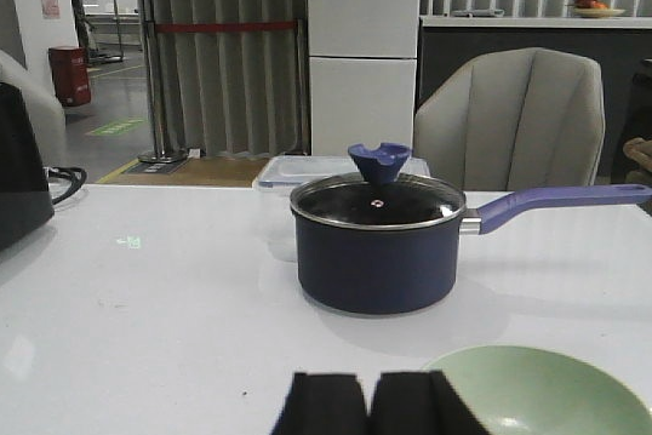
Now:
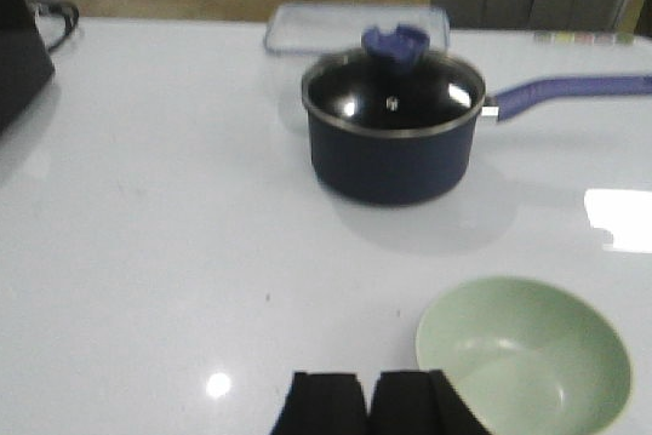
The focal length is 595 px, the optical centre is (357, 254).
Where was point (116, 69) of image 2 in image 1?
[114, 216]
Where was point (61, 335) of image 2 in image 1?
[5, 426]
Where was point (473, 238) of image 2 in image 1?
[466, 339]
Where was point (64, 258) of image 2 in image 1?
[26, 358]
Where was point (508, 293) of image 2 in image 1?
[507, 367]
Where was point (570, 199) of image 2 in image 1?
[562, 309]
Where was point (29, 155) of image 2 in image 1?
[12, 277]
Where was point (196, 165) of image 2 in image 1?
[181, 283]
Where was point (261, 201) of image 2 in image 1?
[244, 310]
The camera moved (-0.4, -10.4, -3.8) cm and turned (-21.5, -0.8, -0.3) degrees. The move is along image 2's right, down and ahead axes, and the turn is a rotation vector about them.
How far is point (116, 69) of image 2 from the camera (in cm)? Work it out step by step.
Same point in image 1: (114, 216)
Lens distortion: small
Without the rotation = (114, 216) rotated by (21.5, 0.8, 0.3) degrees = (100, -26)
Disparity in y = -26 − 69 = -95 px
Pixels from centre = -26 − 254 = -280 px
Depth = (focal length × move down − pixels from centre × move ahead) / disparity = (595 × (-10.4) − (-280) × (-3.8)) / (-95) = (-6188 − 1064) / (-95) = -7252 / (-95) = 76.3 cm
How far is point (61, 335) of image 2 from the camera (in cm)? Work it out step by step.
Same point in image 1: (5, 426)
Lens distortion: small
Without the rotation = (5, 426) rotated by (21.5, 0.8, 0.3) degrees = (28, 196)
Disparity in y = 196 − 335 = -139 px
Pixels from centre = 196 − 254 = -58 px
Depth = (focal length × move down − pixels from centre × move ahead) / disparity = (595 × (-10.4) − (-58) × (-3.8)) / (-139) = (-6188 − 220.4) / (-139) = -6408.4 / (-139) = 46.1 cm
